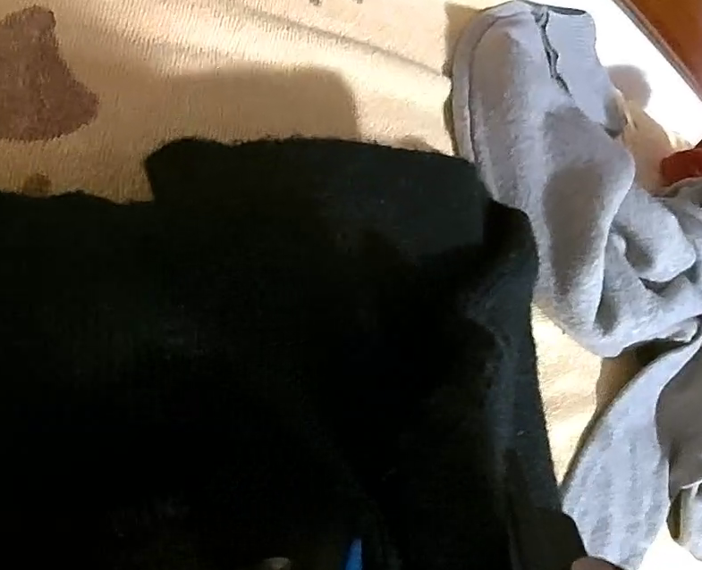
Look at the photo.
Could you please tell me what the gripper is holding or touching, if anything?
The gripper can't be made out clearly, but black fabric fills much of the view where it would be working.

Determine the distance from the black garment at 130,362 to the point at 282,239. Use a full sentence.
The actual distance between the black garment at 130,362 and the point at 282,239 is close to 2.0 in.

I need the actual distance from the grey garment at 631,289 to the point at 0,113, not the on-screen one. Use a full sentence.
The estimated distance from the point at 0,113 to the grey garment at 631,289 is 9.6 in.

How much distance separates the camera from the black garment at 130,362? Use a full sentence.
From the viewpoint of this photo, the black garment at 130,362 is 4.5 in away.

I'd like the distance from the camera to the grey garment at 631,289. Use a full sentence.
From the viewpoint of this photo, the grey garment at 631,289 is 8.7 in away.

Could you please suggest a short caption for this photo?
Dark and grey fabrics on a cream surface

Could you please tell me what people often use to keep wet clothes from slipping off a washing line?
Clothes pegs

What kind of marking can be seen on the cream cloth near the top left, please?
A brownish, irregular patch

